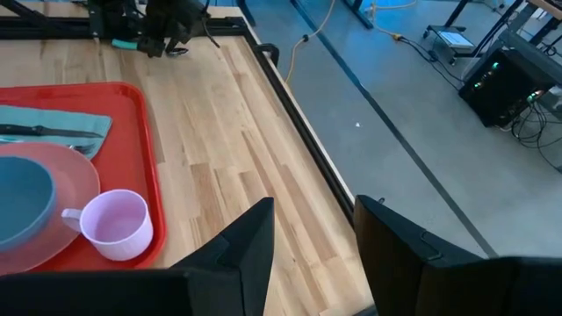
**Question:** Find the real distance, not the image one, between the spot at <144, 141> and the spot at <43, 250>. [inches] Use a full sentence.
**Answer:** Between the spot at <144, 141> and the spot at <43, 250>, the distance is 10 in.

**Question:** Where along the depth axis is the spot at <191, 109>, counting from the camera? [inches] Use a full sentence.
**Answer:** Along the camera's viewing axis, the spot at <191, 109> is 27 in out.

**Question:** How far does the spot at <48, 21> sit from the spot at <112, 42>? [inches] Use a full sentence.
**Answer:** Measured point to point, the spot at <112, 42> and the spot at <48, 21> are 6 in apart.

**Question:** Let me know the depth of the spot at <455, 169>. [inches] Use a full sentence.
**Answer:** The range from the camera to the spot at <455, 169> is 84 in.

